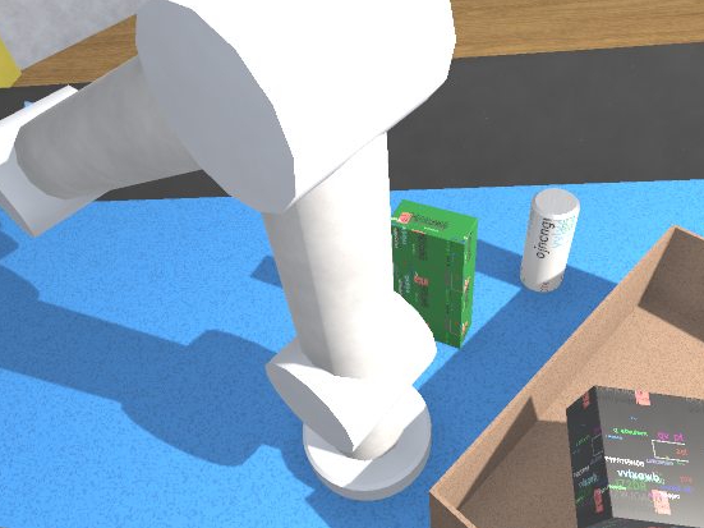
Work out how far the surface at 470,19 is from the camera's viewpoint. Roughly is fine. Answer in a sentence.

The photo places the surface at 470,19 at a depth of 262 cm.

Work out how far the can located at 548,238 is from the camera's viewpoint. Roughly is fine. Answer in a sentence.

The photo places the can located at 548,238 at a depth of 64 cm.

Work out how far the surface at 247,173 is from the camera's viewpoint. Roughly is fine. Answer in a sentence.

The photo places the surface at 247,173 at a depth of 26 cm.

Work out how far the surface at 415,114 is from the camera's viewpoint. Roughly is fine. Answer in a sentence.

The photo places the surface at 415,114 at a depth of 92 cm.

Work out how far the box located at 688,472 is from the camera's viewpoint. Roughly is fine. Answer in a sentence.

The photo places the box located at 688,472 at a depth of 42 cm.

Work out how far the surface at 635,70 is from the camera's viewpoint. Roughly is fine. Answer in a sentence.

The photo places the surface at 635,70 at a depth of 83 cm.

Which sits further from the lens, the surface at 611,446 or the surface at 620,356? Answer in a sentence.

When the surface at 620,356 and the surface at 611,446 are compared by camera distance, the farther is the surface at 620,356.

